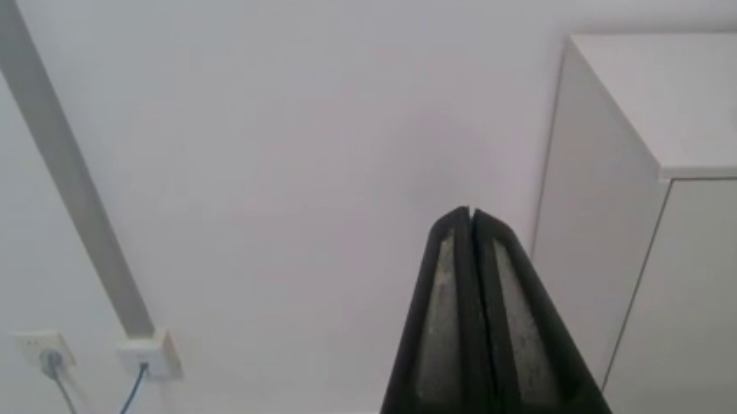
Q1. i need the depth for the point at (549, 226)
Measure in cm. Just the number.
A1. 69.1

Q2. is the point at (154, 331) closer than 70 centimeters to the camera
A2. no

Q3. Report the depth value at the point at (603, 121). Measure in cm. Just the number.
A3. 49.4

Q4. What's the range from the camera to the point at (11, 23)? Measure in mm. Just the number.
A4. 635

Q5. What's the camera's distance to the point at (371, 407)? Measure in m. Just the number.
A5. 1.034

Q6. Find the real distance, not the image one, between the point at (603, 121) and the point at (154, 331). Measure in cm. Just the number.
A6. 73.3

